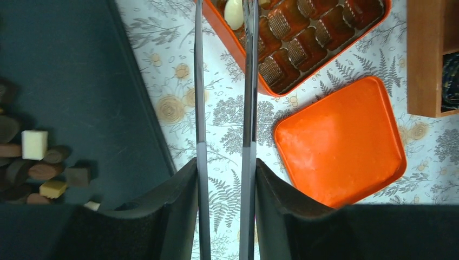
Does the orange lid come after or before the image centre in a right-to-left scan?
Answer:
before
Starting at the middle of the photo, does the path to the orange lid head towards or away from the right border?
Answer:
towards
